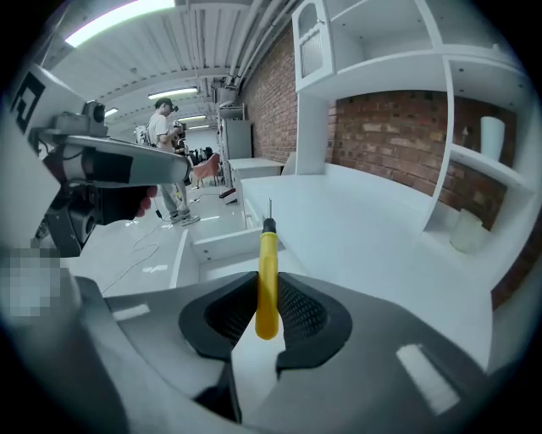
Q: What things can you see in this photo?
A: There is a yellow-handled tool in a gripper, a white counter with an open drawer, white shelves, a brick wall, another gripper device and people in the background.
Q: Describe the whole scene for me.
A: This is a wide-angle view of a bright indoor room with a white ceiling, strip lights and a brick wall. White shelves stand above a white counter on the right, and a gripper in the foreground holds a yellow tool near an open drawer. On the left there is another gripper device, and a person in a cap and light clothing stands further back.
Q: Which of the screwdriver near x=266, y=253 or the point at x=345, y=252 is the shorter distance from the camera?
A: the screwdriver near x=266, y=253
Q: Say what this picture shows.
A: A gripper with dark pads holds a yellow-handled tool with a thin metal shaft in front of a white counter and an open drawer.
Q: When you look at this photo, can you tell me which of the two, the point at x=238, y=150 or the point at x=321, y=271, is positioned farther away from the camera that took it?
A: the point at x=238, y=150
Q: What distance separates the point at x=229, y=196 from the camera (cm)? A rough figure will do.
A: roughly 227cm
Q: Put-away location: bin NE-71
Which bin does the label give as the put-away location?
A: The label gives bin NE-71.
